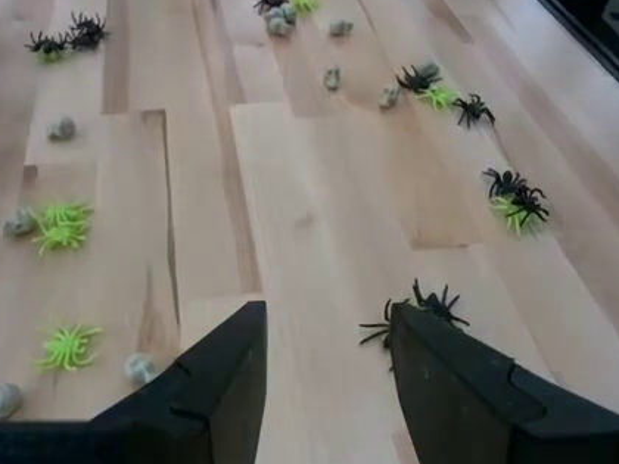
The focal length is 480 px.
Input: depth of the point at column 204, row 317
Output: About 23.4 cm
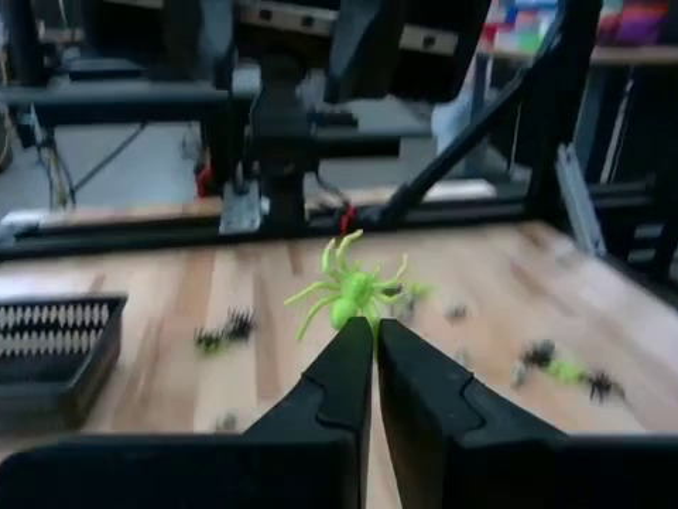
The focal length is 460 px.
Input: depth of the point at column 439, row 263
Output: About 53.4 cm
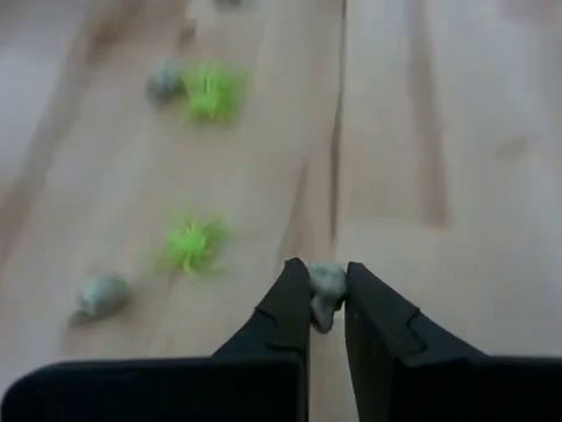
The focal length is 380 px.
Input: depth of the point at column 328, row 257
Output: About 13.7 cm
